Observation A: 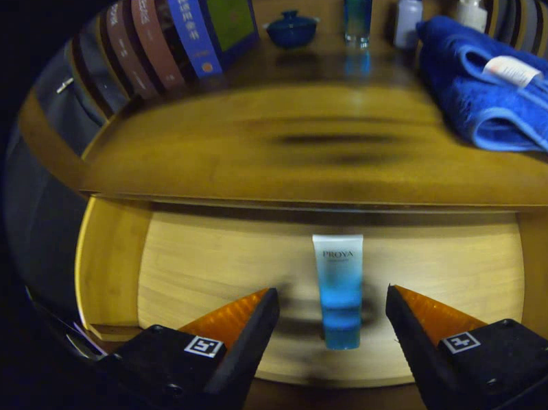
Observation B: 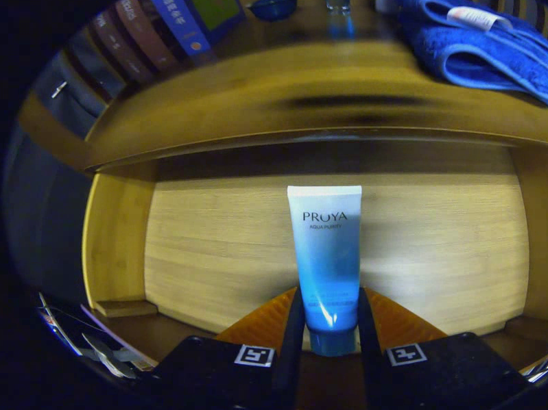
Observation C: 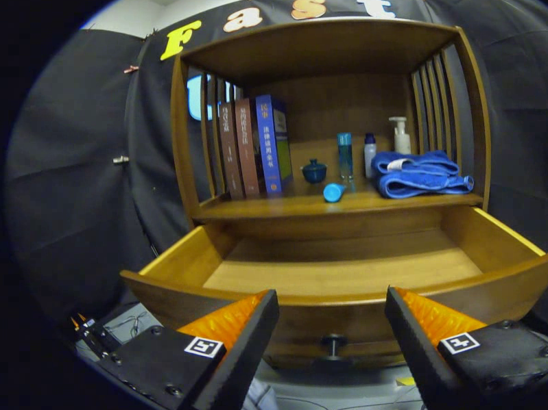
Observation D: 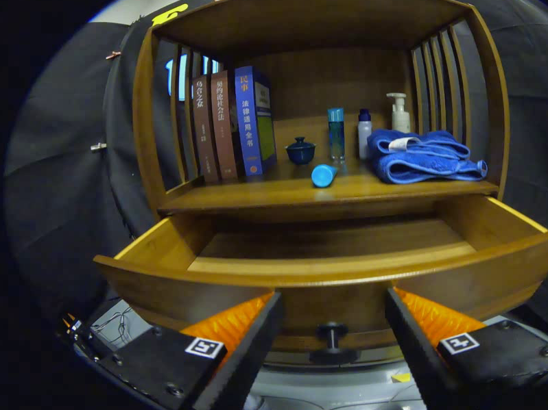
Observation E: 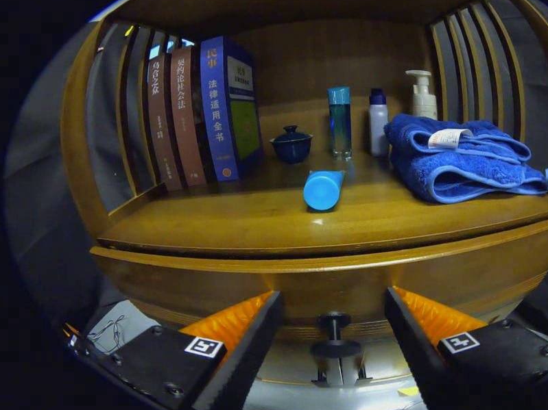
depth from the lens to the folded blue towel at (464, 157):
14.0 centimeters
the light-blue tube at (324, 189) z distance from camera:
18.2 centimeters
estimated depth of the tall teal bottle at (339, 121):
35.4 centimeters
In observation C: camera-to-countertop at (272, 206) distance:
41.3 centimeters
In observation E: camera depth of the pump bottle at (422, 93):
29.4 centimeters
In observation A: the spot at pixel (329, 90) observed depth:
15.4 centimeters
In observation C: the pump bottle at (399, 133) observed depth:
50.3 centimeters
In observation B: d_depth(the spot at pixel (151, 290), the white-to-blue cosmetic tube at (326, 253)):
14.0 centimeters
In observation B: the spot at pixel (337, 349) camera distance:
11.0 centimeters
